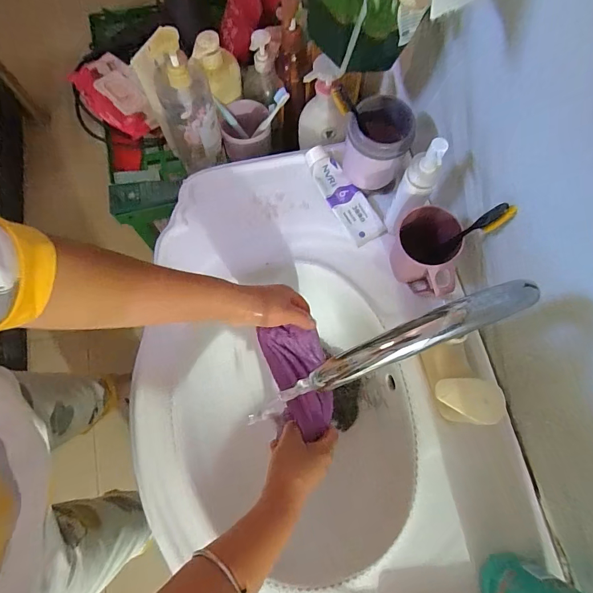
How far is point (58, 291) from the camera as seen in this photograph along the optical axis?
0.340 metres

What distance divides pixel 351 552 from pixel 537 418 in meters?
0.281

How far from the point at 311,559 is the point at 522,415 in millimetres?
321

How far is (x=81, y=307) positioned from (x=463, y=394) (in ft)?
1.338

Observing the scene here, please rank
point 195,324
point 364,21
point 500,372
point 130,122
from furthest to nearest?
point 130,122, point 195,324, point 500,372, point 364,21

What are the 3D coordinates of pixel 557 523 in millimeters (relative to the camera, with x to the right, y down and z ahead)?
(301, 262, 436)

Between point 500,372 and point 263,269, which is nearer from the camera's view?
point 500,372

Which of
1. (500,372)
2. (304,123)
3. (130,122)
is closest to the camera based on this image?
(500,372)

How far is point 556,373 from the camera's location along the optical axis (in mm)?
396

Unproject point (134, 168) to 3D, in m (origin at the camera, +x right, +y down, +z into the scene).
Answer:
(-0.315, -0.249, 0.734)

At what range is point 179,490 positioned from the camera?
500 millimetres

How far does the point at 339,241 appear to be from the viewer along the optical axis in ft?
1.890

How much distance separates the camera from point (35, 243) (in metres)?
0.311

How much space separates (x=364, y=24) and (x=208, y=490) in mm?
613

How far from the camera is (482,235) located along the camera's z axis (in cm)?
46.1

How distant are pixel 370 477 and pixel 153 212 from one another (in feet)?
1.849

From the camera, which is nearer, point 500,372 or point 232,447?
point 500,372

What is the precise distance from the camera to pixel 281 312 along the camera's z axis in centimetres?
44.9

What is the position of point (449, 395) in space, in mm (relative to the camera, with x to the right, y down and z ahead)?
(171, 112, 424)

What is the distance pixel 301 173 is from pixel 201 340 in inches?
11.81

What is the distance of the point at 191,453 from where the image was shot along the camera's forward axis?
1.777ft

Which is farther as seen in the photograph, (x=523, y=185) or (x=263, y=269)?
(x=263, y=269)

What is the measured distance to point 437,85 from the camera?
49.0 centimetres
